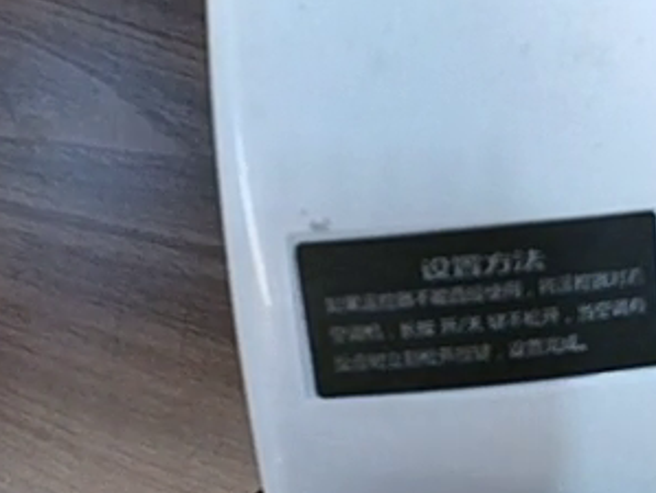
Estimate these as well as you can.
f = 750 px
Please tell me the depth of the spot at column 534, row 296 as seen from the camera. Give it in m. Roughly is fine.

0.07 m

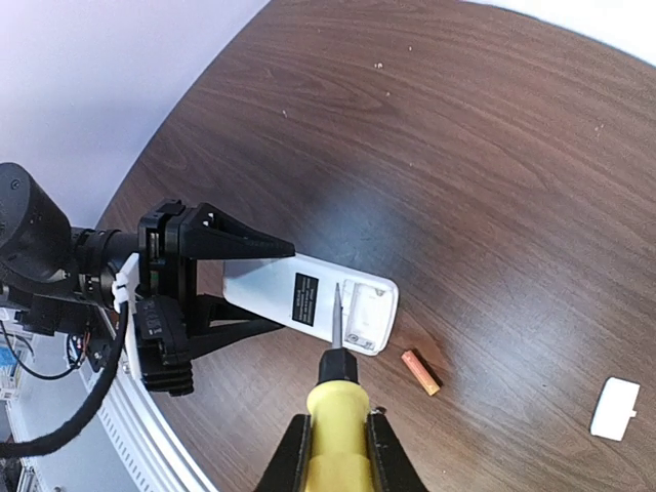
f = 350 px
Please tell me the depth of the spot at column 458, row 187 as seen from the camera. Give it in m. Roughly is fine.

0.32 m

